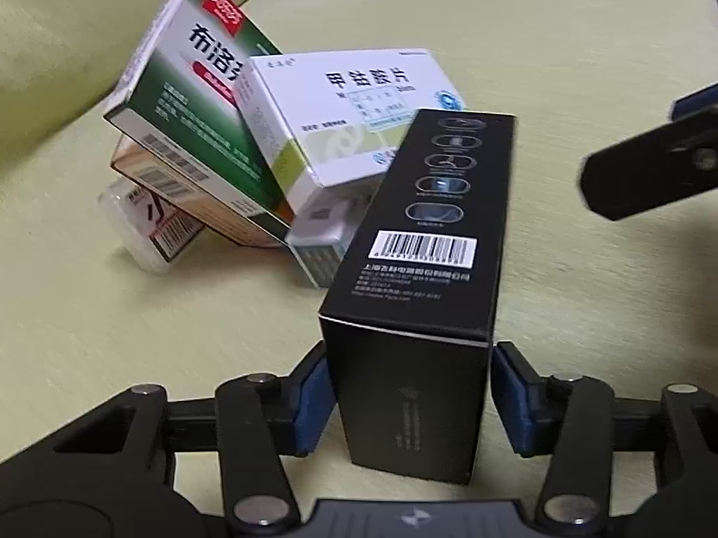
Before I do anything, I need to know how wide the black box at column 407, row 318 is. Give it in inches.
Approx. 1.6 in
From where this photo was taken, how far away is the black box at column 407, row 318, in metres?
Approx. 0.120 m
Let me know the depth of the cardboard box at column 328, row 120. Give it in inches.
Approx. 8.7 in
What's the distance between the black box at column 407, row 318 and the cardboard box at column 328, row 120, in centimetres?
Approx. 12.8 cm
